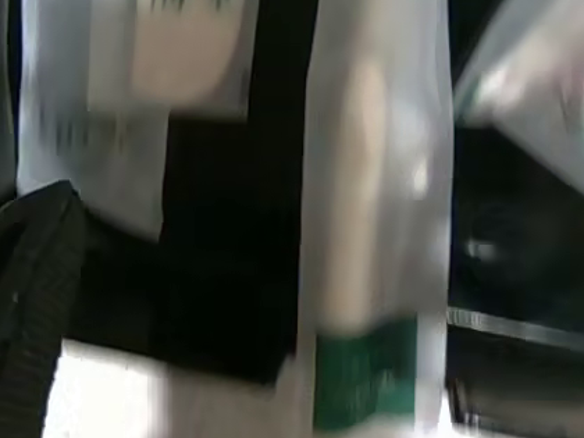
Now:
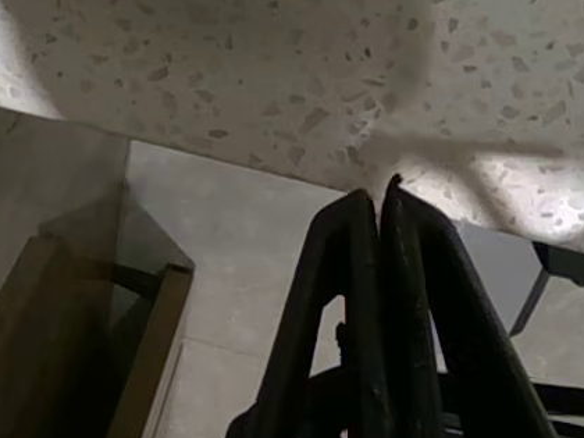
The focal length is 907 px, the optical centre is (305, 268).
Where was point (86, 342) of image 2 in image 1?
out of view
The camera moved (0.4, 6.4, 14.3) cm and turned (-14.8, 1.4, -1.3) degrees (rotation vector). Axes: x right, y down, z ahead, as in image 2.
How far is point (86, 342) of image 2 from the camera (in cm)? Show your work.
Same point in image 1: out of view, so can't triangulate
Depth ≈ 115.3 cm
